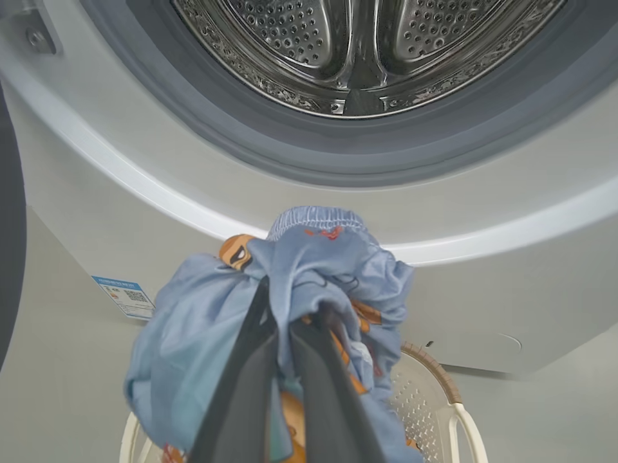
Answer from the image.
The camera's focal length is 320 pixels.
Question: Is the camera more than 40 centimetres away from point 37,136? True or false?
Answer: False.

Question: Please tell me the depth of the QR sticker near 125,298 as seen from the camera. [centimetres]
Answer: 40.8 centimetres.

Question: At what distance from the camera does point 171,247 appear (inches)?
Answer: 12.2 inches.

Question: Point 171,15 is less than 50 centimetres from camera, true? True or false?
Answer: True.

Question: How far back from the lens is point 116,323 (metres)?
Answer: 0.466 metres.

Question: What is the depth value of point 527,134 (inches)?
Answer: 8.5 inches.

